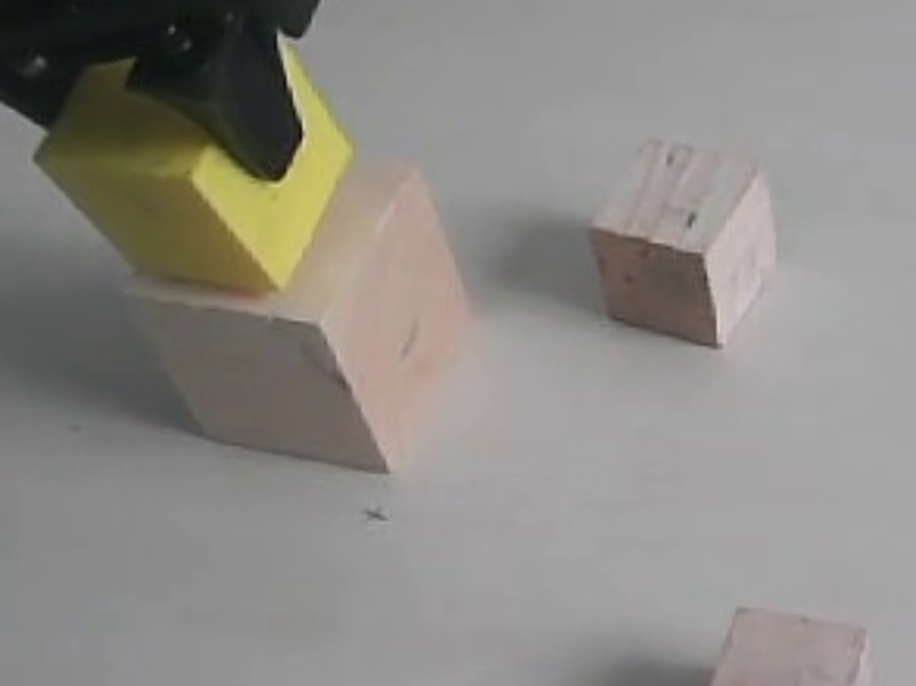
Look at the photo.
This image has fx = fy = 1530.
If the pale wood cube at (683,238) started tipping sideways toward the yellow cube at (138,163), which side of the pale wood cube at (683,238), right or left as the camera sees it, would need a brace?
Left
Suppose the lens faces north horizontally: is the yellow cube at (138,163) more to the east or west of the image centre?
West
